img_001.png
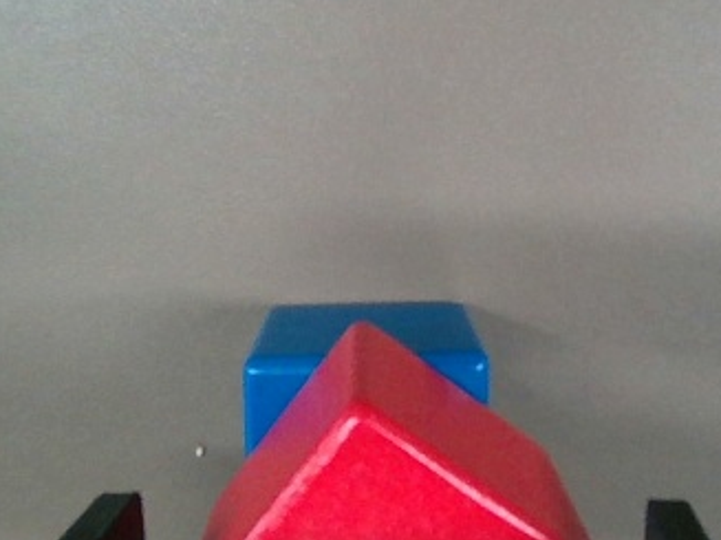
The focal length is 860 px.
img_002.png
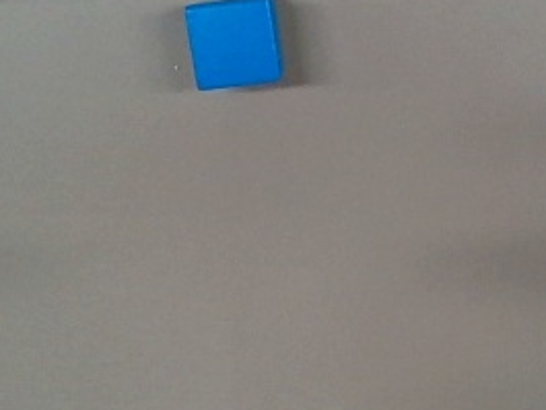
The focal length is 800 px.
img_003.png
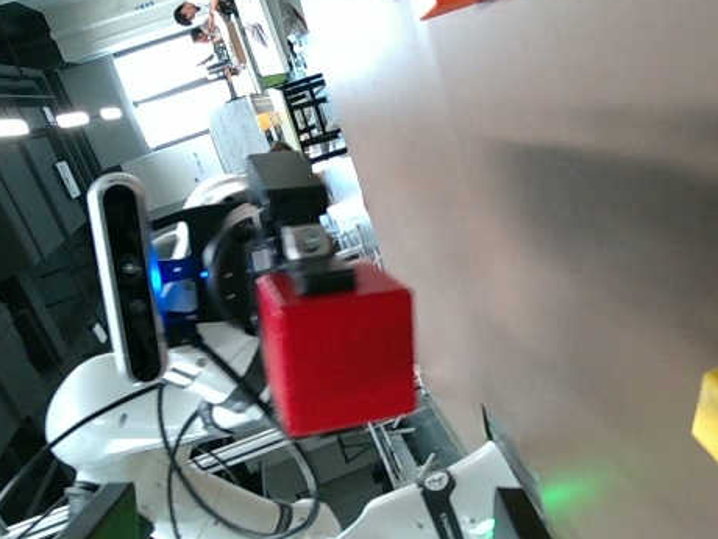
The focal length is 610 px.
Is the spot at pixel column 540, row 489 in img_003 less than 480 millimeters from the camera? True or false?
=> False
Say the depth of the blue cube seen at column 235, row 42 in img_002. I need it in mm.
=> ~467 millimeters
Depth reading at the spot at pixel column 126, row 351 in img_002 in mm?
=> ~586 millimeters
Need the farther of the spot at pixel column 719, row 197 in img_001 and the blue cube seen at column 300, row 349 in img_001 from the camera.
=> The spot at pixel column 719, row 197 in img_001
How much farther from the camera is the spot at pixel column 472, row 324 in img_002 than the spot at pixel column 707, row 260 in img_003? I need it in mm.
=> 236 millimeters
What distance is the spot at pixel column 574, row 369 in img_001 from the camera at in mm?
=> ~223 millimeters
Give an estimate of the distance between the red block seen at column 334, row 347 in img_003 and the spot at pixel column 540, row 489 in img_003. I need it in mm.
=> ~653 millimeters
